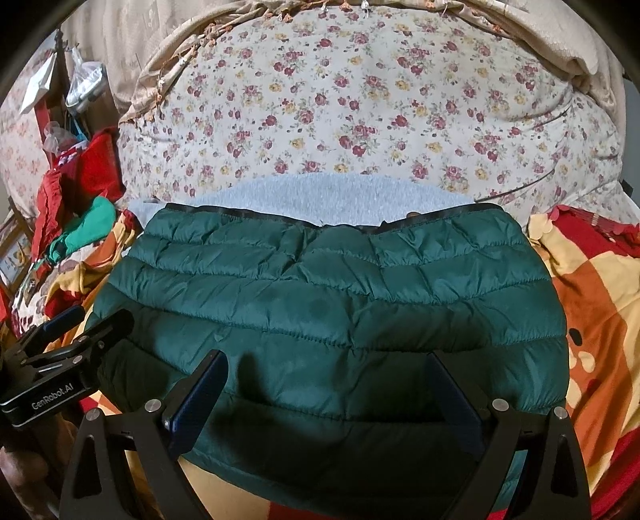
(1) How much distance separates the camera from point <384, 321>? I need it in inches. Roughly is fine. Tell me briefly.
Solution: From the viewpoint of this photo, point <384, 321> is 6 inches away.
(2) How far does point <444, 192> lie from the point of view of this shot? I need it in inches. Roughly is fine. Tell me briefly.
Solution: The distance from the camera to point <444, 192> is 14 inches.
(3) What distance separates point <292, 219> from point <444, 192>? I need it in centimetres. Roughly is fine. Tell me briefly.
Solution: The real-world distance between point <292, 219> and point <444, 192> is approximately 28 centimetres.
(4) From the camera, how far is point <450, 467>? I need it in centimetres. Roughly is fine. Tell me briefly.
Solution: The z-distance from the camera to point <450, 467> is 8 centimetres.
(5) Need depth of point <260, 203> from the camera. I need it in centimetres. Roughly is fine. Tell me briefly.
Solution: Relative to the camera, point <260, 203> sits at a depth of 43 centimetres.
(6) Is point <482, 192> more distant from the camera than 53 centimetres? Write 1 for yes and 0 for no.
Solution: 0
